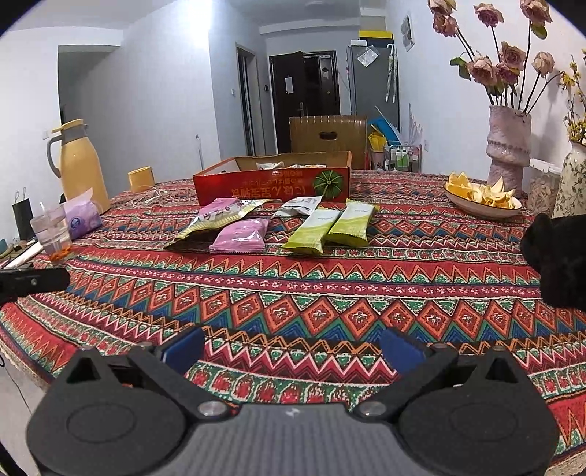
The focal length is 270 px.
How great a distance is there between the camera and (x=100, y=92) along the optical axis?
250.7 centimetres

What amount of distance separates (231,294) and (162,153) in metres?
3.352

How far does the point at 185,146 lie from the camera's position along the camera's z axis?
9.223 feet

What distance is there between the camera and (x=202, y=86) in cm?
241.5

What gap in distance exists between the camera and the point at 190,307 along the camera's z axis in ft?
0.888

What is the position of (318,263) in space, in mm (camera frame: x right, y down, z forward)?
(28, -1, 327)

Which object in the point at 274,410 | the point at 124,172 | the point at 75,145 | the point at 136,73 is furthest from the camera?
the point at 124,172

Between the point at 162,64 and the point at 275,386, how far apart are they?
11.718 feet

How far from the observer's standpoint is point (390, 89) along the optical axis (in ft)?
8.172

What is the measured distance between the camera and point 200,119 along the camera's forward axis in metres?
2.621

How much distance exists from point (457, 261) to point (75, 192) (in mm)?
910

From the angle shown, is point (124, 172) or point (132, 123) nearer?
point (132, 123)

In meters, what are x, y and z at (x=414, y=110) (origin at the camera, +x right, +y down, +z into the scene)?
(1.052, -1.353, 1.947)

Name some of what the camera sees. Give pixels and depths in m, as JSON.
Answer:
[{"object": "red cardboard box", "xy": [271, 185], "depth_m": 0.521}, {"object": "purple tissue pack", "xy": [82, 216], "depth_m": 0.507}, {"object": "long yellowish bag", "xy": [216, 223], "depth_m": 0.396}]

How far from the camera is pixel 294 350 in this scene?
0.214 meters

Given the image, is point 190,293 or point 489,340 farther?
point 190,293

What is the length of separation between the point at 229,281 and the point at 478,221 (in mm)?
435

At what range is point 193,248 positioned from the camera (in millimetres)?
393
